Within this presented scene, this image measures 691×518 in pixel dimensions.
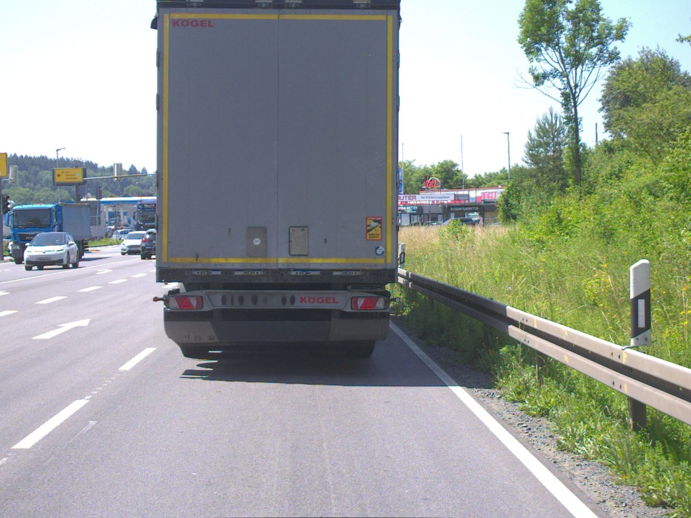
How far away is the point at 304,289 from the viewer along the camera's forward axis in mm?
18622

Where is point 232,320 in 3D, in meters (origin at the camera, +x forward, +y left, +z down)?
(15.70, 1.19, 0.65)

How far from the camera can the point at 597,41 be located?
159 ft

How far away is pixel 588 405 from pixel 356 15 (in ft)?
18.7

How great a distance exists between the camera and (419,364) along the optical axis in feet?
57.2

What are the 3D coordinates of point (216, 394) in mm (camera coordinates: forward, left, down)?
(14215, 1243, 1296)

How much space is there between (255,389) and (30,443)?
4.16 metres

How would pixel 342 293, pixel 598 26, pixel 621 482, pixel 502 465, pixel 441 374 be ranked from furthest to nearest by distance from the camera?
pixel 598 26 > pixel 342 293 > pixel 441 374 > pixel 502 465 > pixel 621 482

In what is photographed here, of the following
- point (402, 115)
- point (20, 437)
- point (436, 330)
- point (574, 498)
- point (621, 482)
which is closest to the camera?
point (574, 498)

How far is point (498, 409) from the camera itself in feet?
43.2

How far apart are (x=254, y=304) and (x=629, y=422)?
5.47m

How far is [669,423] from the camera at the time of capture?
961 cm

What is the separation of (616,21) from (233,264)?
112 ft

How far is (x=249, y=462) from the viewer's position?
1005 centimetres

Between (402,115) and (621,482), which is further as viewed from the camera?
(402,115)

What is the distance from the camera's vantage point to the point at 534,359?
14.6 m

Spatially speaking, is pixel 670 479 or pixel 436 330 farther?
pixel 436 330

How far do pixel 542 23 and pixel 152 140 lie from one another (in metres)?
33.9

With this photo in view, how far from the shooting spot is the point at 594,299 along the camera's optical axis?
25834 millimetres

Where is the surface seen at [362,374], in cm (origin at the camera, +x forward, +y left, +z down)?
(1569, -19, 121)

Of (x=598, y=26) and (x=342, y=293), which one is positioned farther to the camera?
(x=598, y=26)

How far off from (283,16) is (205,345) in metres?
3.46

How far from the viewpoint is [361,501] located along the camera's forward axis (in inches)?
337
